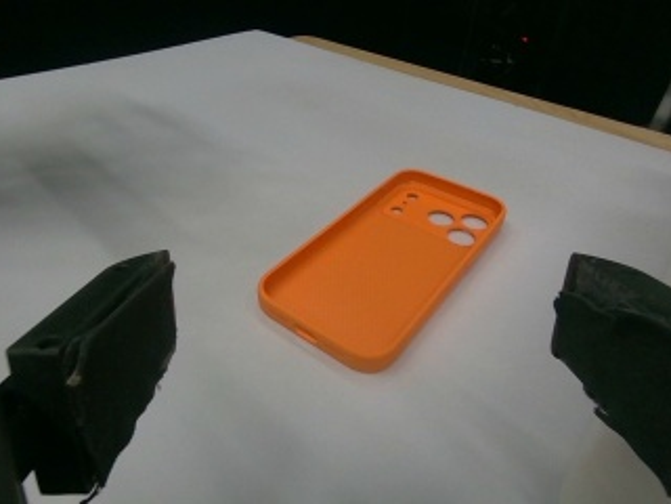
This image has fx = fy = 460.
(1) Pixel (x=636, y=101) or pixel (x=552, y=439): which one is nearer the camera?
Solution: Pixel (x=552, y=439).
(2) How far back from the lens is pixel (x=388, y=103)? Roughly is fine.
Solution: 44 cm.
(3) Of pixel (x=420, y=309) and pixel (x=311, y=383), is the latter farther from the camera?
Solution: No.
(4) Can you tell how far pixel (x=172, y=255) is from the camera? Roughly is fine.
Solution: 25 cm.
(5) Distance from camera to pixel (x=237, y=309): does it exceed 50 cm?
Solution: No.
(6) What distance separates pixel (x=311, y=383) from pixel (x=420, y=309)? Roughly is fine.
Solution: 7 cm.
